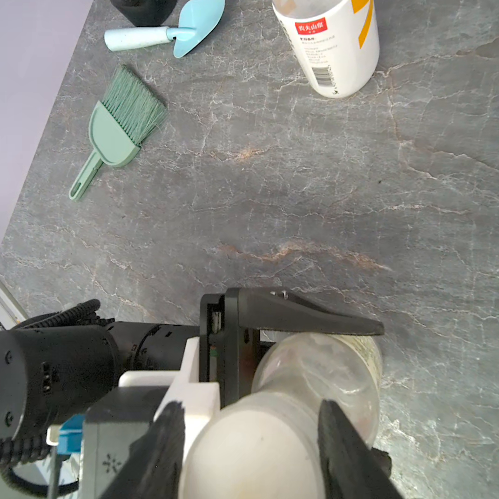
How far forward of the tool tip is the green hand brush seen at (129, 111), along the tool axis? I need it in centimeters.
39.7 cm

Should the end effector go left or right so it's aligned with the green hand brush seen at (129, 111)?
left

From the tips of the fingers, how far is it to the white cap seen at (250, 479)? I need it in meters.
0.018 m

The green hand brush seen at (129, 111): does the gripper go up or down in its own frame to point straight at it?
up

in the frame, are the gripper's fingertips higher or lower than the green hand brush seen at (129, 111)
lower

